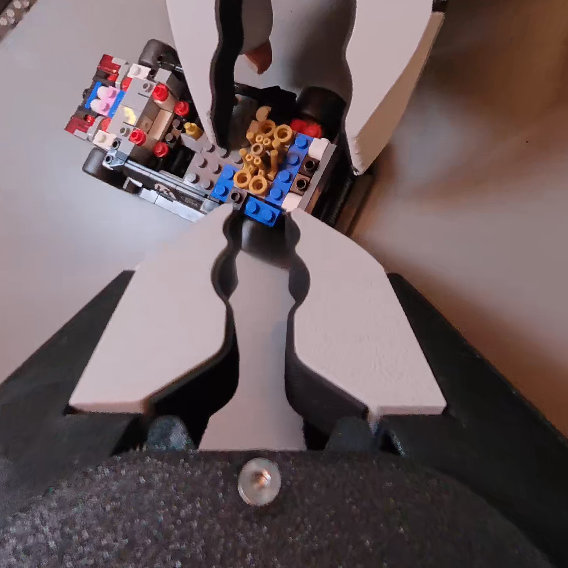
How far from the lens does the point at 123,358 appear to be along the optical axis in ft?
0.23

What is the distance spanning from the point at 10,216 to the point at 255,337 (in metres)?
0.18

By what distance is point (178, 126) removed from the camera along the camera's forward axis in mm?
172

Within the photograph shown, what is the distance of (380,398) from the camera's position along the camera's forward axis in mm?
68

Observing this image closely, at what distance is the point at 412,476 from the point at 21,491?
0.183 ft

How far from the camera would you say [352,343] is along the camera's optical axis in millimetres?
78

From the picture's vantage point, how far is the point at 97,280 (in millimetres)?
194

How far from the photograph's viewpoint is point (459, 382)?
0.236 ft

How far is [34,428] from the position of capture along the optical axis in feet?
0.20

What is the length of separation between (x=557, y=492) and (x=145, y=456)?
0.198 feet

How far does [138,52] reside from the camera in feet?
0.65

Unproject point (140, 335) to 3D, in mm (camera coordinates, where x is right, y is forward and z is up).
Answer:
(-30, 75, -10)

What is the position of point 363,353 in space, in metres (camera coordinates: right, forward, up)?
(0.016, 0.076, -0.013)

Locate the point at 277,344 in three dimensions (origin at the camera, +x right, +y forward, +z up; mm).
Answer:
(-4, 167, -26)

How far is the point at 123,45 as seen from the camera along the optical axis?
20.1cm
